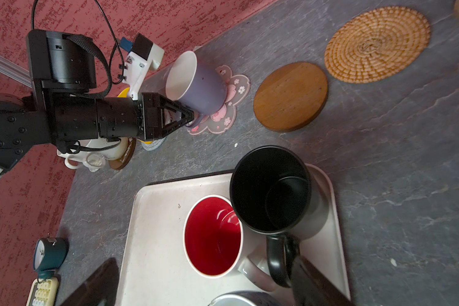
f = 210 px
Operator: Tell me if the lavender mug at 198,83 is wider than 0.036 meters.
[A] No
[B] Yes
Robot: [B] Yes
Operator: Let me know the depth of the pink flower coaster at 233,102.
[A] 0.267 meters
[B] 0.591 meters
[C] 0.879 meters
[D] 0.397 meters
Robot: [D] 0.397 meters
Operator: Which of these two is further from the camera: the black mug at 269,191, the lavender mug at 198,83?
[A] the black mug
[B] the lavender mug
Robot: [B] the lavender mug
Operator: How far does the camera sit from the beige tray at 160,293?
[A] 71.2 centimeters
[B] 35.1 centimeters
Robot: [B] 35.1 centimeters
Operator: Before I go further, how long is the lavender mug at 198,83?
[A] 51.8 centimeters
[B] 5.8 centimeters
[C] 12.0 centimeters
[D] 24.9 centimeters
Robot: [C] 12.0 centimeters
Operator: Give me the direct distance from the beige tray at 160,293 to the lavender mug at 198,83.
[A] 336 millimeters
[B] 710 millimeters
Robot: [A] 336 millimeters
